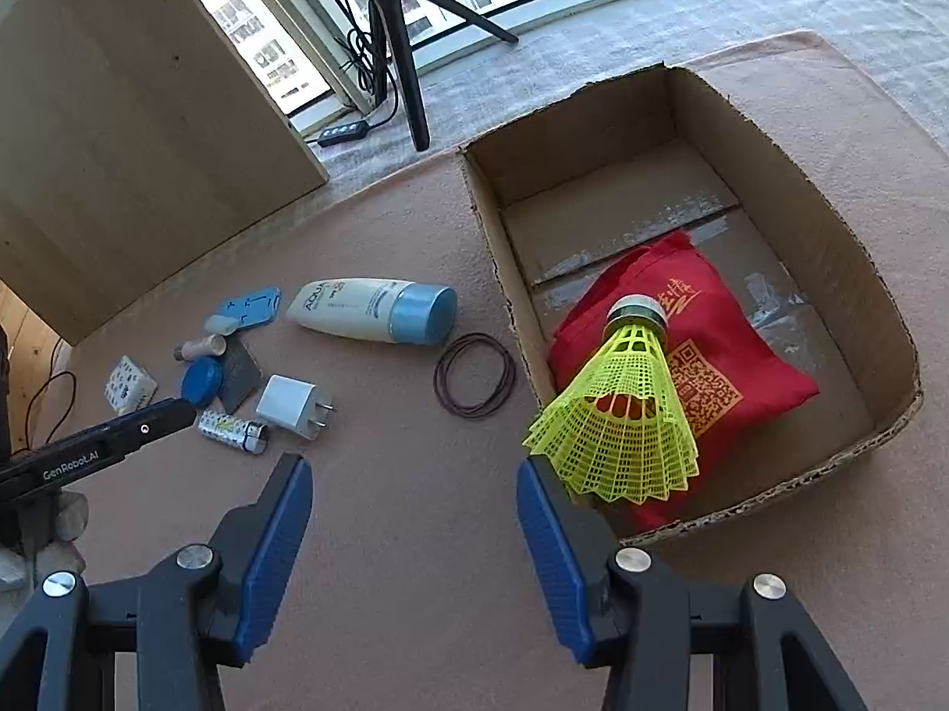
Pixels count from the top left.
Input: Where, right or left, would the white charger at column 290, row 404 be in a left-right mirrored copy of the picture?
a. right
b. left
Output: a
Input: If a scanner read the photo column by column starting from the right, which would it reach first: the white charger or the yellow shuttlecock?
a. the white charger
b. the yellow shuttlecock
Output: b
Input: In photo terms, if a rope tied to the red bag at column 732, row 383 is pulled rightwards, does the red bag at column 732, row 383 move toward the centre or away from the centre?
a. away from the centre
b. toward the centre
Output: a
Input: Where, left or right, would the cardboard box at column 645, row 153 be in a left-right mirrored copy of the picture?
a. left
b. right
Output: a
